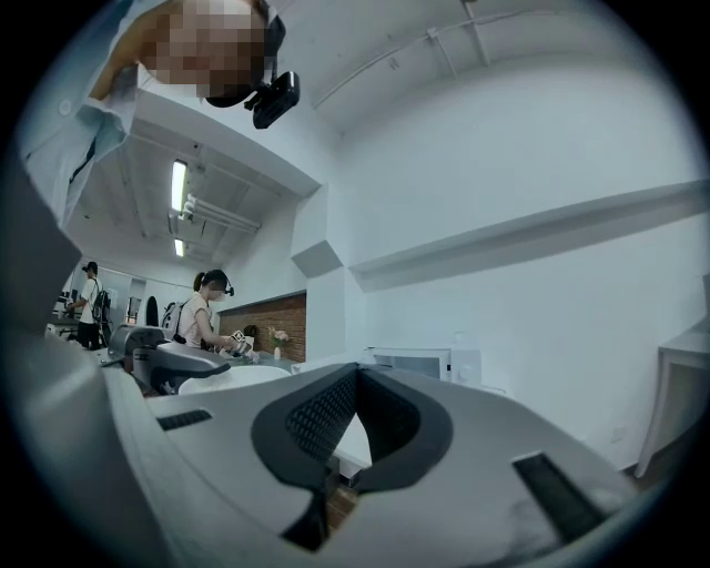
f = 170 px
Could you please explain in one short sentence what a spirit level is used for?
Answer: A spirit level is used to check whether a surface is perfectly horizontal or vertical.
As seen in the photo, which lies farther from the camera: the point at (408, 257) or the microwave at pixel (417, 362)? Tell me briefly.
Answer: That's the point at (408, 257).
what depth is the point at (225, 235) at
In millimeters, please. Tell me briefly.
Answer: The point at (225, 235) sits about 3085 millimeters away.
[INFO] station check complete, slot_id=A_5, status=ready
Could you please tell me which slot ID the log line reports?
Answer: The slot ID is A_5.
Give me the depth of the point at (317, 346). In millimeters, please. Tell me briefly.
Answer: It's about 1048 millimeters away.
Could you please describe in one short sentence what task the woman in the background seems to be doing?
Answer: She seems to be handling something with her hands at a table or counter.
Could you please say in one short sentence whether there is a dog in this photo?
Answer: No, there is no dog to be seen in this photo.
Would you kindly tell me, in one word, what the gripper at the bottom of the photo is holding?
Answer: Nothing
